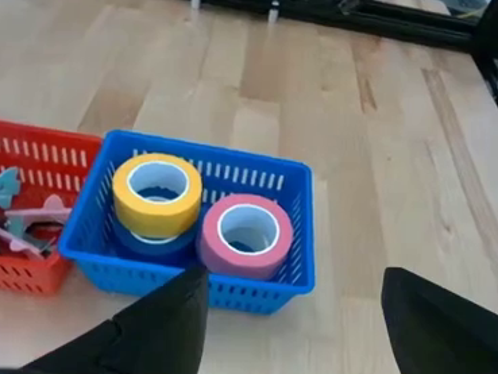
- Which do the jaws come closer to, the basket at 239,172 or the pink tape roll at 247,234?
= pink tape roll
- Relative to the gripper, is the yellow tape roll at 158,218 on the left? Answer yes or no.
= Yes.
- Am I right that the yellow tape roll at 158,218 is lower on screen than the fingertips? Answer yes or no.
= No.
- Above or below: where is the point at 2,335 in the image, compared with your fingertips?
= Below.
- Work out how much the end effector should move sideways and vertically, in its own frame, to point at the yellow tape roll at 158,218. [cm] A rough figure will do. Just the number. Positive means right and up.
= (-7, -5)
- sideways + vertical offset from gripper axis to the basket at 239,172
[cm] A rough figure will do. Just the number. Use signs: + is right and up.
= (-2, -3)
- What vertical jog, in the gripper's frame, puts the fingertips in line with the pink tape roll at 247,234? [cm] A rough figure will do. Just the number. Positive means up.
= -7
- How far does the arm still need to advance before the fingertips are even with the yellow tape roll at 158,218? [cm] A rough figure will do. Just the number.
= 17
